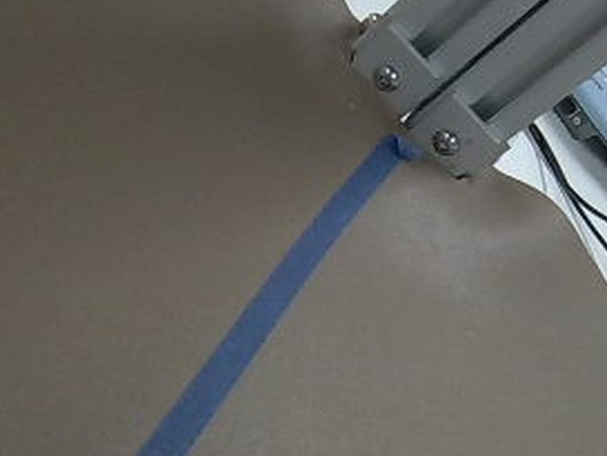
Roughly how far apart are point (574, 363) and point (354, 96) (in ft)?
0.435

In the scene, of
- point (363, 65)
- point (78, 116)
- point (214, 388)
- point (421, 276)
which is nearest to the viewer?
point (214, 388)

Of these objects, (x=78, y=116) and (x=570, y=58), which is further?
(x=570, y=58)

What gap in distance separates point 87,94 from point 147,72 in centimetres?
2.7

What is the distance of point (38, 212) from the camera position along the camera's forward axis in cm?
27.3

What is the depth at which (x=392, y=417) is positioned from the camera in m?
0.314

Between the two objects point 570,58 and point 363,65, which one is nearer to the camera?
point 570,58

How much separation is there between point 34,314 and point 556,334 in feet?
0.705

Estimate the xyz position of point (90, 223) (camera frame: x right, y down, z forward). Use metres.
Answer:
(-0.057, -0.001, 0.281)

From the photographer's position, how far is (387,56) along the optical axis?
0.383 meters

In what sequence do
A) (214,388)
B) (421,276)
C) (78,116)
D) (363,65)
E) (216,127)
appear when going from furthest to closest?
(363,65) → (421,276) → (216,127) → (78,116) → (214,388)

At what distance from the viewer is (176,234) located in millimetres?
299

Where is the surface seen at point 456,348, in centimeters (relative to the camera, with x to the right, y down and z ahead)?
(5.3, 4.1, 35.1)

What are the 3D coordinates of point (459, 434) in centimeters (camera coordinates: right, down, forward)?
(5.1, 6.7, 32.9)

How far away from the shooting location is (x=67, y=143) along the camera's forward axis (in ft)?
0.957

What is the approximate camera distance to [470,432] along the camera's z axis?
33.4 cm

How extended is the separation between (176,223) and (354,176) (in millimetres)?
84

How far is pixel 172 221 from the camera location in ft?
0.987

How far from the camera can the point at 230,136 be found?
0.335 meters

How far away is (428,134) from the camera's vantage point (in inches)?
15.41

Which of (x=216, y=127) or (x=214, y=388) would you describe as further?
(x=216, y=127)

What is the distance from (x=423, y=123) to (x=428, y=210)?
0.113ft
